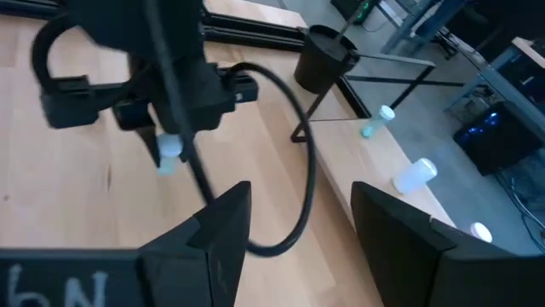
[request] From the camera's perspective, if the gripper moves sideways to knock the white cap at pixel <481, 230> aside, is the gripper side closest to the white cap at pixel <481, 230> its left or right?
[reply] Right
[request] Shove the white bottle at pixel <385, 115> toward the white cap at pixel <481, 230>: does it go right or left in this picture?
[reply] Right
